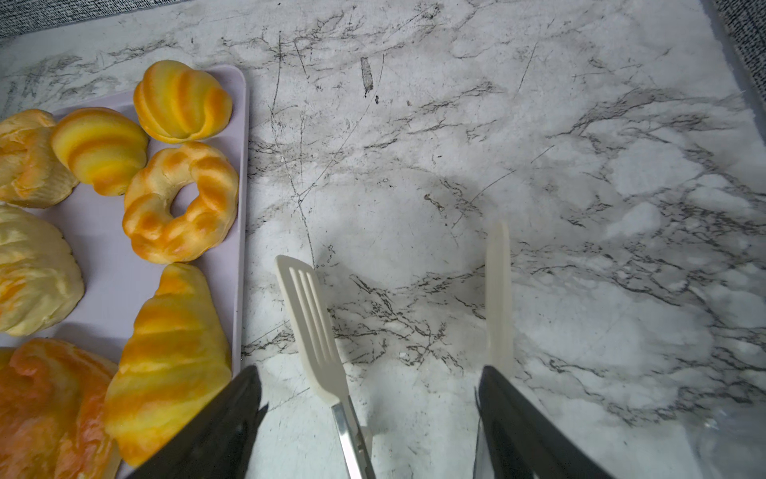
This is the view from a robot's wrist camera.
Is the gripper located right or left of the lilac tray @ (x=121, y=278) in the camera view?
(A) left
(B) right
(B) right
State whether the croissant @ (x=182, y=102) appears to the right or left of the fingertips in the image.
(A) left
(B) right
(A) left
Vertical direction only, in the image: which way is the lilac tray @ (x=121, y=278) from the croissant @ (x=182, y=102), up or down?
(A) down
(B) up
(A) down
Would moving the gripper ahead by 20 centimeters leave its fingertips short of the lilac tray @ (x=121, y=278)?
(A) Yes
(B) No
(B) No
